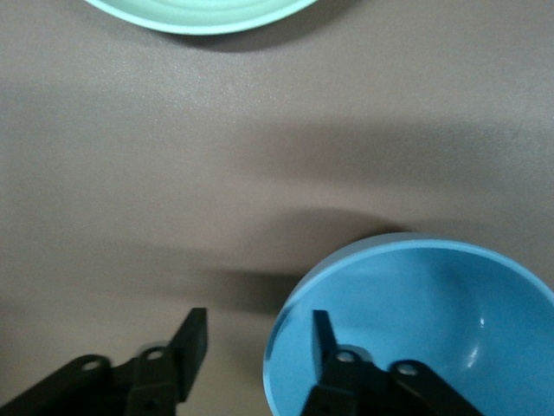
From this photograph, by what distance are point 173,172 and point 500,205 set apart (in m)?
0.18

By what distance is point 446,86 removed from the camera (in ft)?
0.55

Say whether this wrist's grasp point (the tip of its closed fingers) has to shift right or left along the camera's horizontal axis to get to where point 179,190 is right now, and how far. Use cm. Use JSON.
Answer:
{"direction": "left", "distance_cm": 4.7}

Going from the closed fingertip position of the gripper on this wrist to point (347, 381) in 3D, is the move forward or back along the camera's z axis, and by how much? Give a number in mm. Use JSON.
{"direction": "back", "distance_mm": 64}

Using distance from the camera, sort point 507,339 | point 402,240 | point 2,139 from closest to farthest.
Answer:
1. point 402,240
2. point 507,339
3. point 2,139

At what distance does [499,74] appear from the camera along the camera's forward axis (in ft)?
0.54

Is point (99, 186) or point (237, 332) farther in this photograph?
point (237, 332)

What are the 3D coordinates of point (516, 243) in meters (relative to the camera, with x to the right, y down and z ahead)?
(0.132, 0.018, 0.185)

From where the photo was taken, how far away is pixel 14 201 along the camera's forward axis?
0.20m

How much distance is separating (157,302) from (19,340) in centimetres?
10.7

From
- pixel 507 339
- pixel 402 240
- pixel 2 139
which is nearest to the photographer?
pixel 402 240

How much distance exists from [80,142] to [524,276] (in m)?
0.23

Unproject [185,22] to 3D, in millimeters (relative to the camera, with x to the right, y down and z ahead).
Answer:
(-41, -82, 145)

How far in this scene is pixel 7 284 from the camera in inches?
8.56

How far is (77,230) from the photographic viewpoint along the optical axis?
0.665ft

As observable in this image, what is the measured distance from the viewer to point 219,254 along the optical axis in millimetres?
200

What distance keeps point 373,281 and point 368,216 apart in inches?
1.47

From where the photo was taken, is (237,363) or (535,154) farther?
(237,363)

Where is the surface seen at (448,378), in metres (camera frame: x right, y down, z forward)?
(0.096, 0.095, 0.189)

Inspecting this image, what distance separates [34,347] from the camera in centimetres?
23.0

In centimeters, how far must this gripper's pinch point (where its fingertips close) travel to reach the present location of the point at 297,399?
4.3

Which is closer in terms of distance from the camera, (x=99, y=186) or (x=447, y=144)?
(x=447, y=144)

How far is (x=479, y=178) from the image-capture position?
17.7 cm

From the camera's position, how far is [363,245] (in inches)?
6.04

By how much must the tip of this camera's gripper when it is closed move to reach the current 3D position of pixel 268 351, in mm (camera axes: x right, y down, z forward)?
(5, 1, -12)

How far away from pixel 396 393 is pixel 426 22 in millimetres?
161

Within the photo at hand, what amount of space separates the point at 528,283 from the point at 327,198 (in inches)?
3.83
